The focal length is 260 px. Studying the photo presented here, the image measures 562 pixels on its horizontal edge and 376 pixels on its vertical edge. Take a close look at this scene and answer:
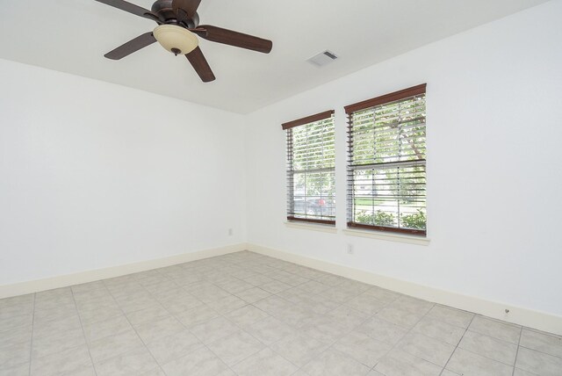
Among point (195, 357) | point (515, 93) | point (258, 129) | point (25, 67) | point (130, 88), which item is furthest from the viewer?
point (258, 129)

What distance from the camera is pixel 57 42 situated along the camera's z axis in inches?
99.0

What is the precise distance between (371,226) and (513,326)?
1.45 m

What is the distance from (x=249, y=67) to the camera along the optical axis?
9.88ft

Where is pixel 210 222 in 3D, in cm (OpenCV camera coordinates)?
(-123, 60, 447)

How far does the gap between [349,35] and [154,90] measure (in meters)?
2.79

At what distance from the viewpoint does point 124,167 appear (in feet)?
11.9

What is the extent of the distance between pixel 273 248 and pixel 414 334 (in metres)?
2.66

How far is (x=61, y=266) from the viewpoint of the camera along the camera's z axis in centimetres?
312

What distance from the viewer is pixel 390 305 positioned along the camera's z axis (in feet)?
8.25

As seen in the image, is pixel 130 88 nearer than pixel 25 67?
No

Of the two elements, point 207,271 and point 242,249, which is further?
point 242,249

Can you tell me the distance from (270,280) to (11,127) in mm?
3437

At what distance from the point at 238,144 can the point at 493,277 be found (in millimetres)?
4105

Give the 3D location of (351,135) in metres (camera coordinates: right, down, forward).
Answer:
(0.90, -0.67, 3.30)

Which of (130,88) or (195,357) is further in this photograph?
(130,88)

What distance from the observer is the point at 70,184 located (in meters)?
3.21

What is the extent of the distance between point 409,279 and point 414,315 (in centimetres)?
51

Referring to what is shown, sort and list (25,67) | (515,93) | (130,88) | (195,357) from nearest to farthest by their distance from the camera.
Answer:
1. (195,357)
2. (515,93)
3. (25,67)
4. (130,88)

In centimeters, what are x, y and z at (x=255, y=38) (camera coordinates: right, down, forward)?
(-19, -111, 192)

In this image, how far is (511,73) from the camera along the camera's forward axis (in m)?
2.18

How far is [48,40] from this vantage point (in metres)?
2.48

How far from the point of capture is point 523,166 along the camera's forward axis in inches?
83.6
